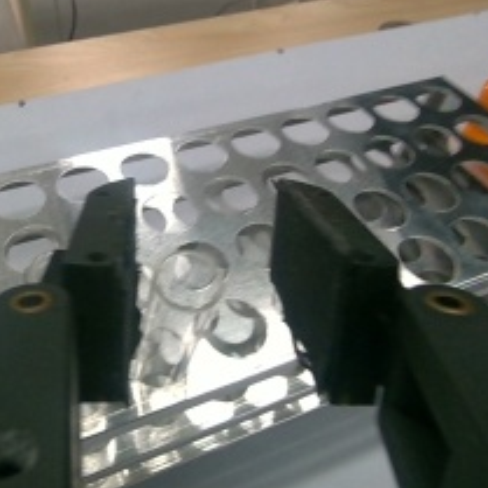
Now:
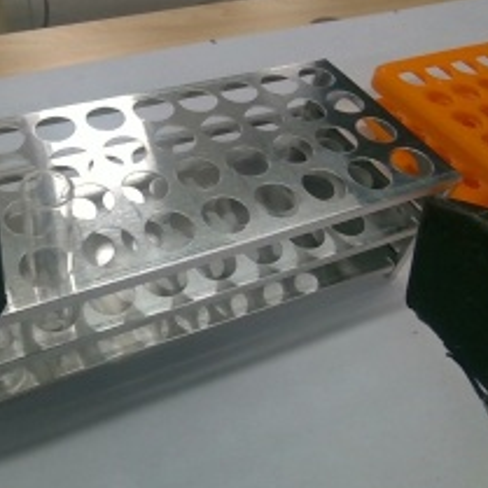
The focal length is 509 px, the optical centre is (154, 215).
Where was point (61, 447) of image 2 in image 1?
out of view
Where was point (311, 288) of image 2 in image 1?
hidden
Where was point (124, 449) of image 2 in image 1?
out of view
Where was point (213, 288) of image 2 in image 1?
hidden
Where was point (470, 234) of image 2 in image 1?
on the gripper
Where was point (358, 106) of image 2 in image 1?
out of view
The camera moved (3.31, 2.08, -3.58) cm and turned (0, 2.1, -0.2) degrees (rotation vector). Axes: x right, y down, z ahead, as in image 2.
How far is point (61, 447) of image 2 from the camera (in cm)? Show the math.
Same point in image 1: out of view, so can't triangulate
Depth: about 20.4 cm
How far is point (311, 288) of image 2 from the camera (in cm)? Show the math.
Same point in image 1: hidden, so can't triangulate
Depth: about 24.6 cm
